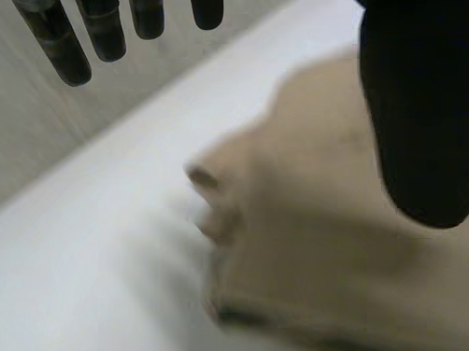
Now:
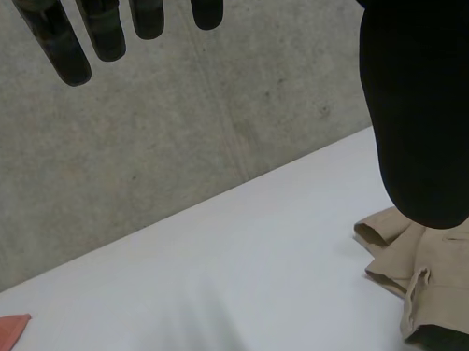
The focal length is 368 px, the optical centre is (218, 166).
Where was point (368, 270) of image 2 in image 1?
[198, 225]
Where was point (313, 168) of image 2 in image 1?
[156, 110]
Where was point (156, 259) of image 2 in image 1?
out of view
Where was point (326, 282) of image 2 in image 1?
[153, 257]
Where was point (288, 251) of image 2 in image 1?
[114, 224]
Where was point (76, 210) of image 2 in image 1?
out of view
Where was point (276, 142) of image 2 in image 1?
[109, 88]
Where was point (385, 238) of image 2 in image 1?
[218, 178]
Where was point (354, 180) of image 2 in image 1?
[195, 113]
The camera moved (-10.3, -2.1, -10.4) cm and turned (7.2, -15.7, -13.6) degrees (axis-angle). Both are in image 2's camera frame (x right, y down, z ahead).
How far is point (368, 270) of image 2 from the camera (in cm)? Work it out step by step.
Match in image 1: (198, 225)
Lens distortion: small
With the camera's turn undone = (198, 225) rotated by (-7.2, 15.7, 13.6) degrees = (280, 281)
Shift in x = 280 - 368 = -88 px
Pixels from centre = 280 - 218 = 62 px
Depth = (focal length * move right - pixels from centre * move ahead) / shift = (368 * (-10.3) - 62 * (-10.4)) / (-88) = (-3790.4 - (-644.8)) / (-88) = -3145.6 / (-88) = 35.7 cm
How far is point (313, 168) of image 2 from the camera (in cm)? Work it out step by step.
Match in image 1: (156, 110)
Lens distortion: small
With the camera's turn undone = (156, 110) rotated by (-7.2, 15.7, 13.6) degrees = (266, 156)
Shift in x = 266 - 313 = -47 px
Pixels from centre = 266 - 218 = 48 px
Depth = (focal length * move right - pixels from centre * move ahead) / shift = (368 * (-10.3) - 48 * (-10.4)) / (-47) = (-3790.4 - (-499.2)) / (-47) = -3291.2 / (-47) = 70.0 cm
